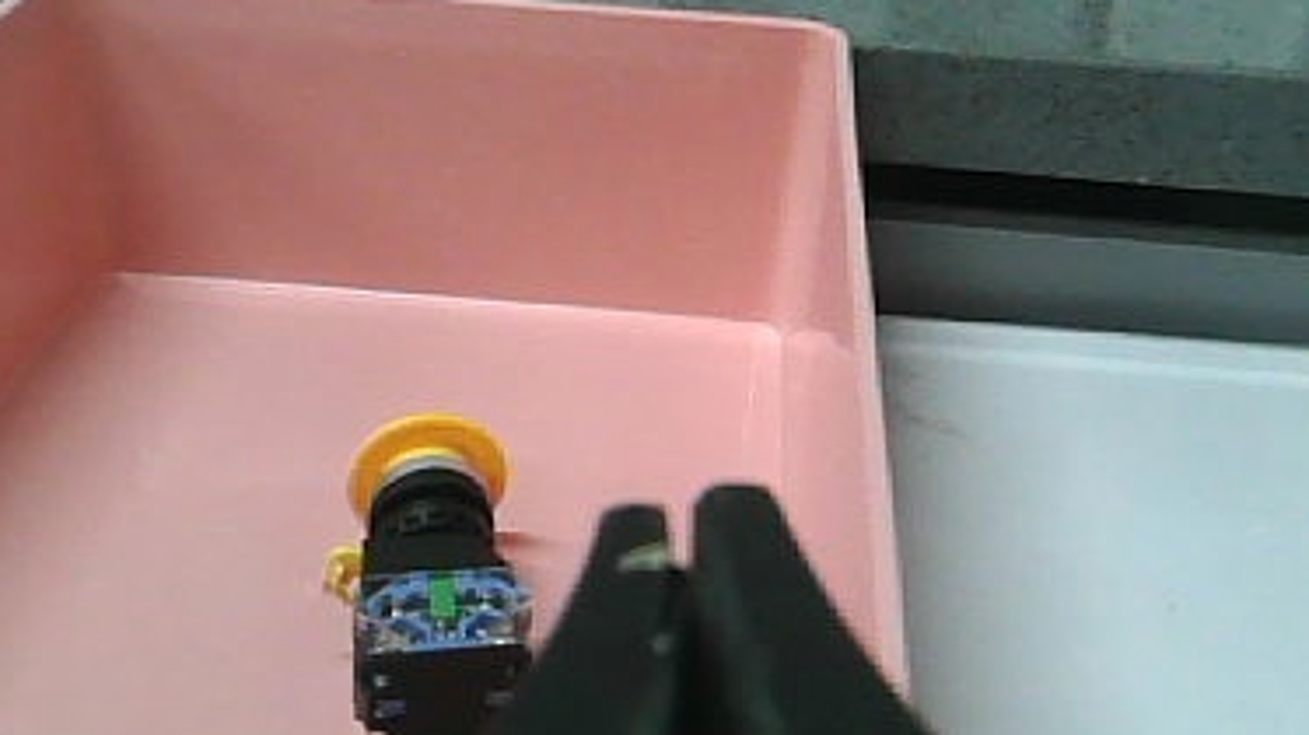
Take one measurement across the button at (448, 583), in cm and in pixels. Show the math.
Actual size: about 3.7 cm
Edges: (347, 601), (516, 572)
Size in the image = sqrt((516 - 347)^2 + (601 - 572)^2) = 171 px
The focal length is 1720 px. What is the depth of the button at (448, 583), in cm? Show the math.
Depth = focal length * actual size / size in the image = 1720 * 3.7 / 171 = 37.2 cm
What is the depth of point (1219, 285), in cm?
55.9
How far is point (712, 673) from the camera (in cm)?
8.9
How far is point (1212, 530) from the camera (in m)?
0.469
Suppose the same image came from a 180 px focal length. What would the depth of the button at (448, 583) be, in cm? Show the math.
Depth = focal length * actual size / size in the image = 180 * 3.7 / 171 = 3.9 cm
